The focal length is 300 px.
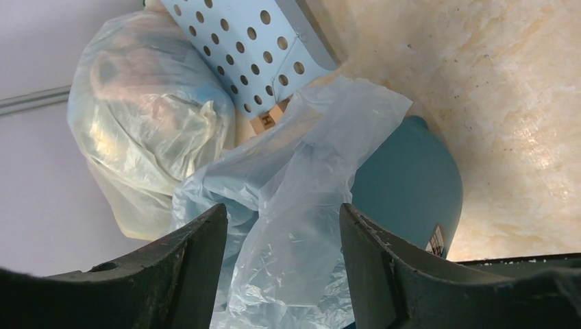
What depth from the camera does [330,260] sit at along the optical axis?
17.0cm

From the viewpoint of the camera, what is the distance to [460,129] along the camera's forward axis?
0.36 m

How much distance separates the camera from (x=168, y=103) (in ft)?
1.48

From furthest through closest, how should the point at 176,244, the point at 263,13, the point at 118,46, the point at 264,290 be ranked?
the point at 118,46 > the point at 263,13 > the point at 264,290 > the point at 176,244

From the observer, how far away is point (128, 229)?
2.169ft

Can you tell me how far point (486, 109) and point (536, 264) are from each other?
0.21m

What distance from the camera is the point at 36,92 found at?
30.09 inches

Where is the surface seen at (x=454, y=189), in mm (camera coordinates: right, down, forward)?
(182, 26, 327)

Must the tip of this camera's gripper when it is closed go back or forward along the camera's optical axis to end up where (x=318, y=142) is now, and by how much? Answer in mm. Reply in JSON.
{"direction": "forward", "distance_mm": 38}

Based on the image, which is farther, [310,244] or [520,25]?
[520,25]

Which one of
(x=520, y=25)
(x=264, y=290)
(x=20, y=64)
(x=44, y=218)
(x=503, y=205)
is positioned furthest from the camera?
(x=44, y=218)

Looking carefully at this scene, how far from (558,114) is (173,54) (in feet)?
1.78

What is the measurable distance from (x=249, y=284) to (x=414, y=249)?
4.18 inches

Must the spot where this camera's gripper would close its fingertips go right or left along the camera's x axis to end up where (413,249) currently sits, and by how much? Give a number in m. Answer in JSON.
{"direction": "right", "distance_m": 0.041}

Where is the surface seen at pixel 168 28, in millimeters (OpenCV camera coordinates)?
(-231, -262, 557)

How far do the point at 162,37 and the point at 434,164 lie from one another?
50.4 centimetres

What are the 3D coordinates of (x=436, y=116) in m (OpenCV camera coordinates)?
(0.184, -0.063, 0.373)

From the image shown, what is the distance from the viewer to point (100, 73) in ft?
1.56

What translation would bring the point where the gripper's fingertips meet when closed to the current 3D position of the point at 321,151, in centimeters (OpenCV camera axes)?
(2.3, -3.0, 3.4)

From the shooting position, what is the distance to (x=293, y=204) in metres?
0.17

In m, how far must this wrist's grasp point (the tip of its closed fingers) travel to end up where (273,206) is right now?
0.03

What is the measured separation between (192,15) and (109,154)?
287 mm

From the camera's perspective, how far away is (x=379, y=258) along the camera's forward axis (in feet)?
0.28

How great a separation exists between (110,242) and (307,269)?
80.0 centimetres

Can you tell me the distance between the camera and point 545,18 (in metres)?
0.27

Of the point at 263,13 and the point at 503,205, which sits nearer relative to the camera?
the point at 503,205
